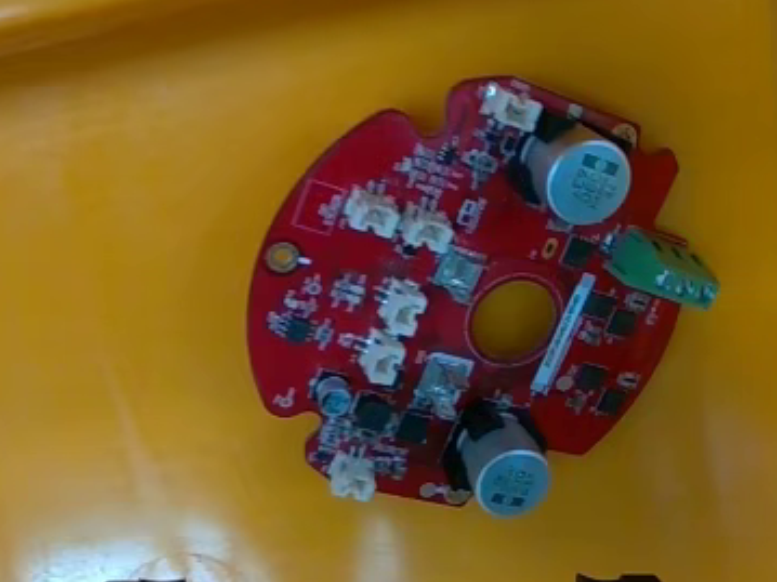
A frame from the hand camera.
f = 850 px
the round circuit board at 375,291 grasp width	92mm
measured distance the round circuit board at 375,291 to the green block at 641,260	52mm
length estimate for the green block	20mm
